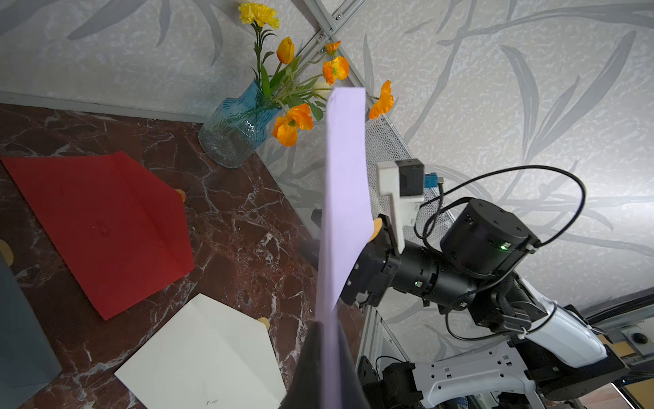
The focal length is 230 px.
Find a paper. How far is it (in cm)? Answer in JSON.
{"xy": [205, 362], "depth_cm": 33.2}
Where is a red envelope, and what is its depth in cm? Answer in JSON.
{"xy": [112, 217], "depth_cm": 33.3}
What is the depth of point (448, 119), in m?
0.64
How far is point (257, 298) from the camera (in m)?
0.46
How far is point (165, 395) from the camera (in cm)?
28.1
